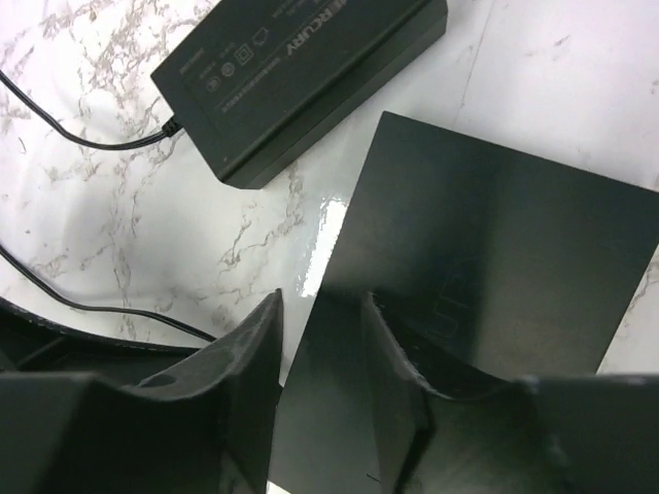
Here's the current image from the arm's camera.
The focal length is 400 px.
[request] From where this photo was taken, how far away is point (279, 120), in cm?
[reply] The depth is 14.9 cm.
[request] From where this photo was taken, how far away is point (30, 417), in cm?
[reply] The depth is 3.2 cm.
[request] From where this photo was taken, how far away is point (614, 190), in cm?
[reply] The depth is 12.8 cm.
